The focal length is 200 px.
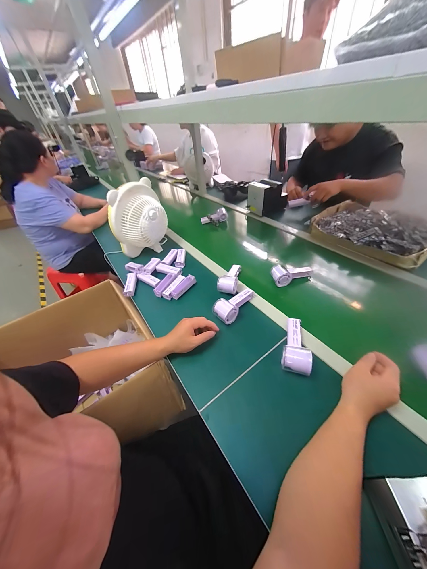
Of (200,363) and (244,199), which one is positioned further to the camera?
(244,199)

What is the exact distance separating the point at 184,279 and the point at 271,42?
24.57 inches

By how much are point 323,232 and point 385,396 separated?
0.637 meters

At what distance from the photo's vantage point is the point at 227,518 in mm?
350

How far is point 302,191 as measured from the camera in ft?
3.712

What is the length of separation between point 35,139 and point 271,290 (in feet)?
5.455

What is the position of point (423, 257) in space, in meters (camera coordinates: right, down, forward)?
(0.681, -0.086, 0.635)

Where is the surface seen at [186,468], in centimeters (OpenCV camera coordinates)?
(-6.1, 41.5, 44.3)

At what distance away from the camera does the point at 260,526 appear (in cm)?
32.4

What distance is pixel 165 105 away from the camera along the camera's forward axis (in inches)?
23.61

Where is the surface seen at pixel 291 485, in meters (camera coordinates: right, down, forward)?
(0.119, 0.308, 0.299)

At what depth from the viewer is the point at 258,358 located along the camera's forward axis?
0.498 meters

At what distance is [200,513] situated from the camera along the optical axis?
365 millimetres

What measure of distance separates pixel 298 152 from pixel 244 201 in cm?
87.0

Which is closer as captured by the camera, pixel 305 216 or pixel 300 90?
pixel 300 90

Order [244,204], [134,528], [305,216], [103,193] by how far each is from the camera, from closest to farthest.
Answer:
[134,528] < [305,216] < [244,204] < [103,193]

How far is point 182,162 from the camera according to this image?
2.126 meters

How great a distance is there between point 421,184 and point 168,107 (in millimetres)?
1402

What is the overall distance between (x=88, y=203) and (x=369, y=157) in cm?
172.5

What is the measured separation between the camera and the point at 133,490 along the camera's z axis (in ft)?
1.338

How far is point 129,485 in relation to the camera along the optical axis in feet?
1.358

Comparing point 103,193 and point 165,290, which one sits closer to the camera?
point 165,290

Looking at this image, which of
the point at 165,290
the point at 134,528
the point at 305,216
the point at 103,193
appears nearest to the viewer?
the point at 134,528
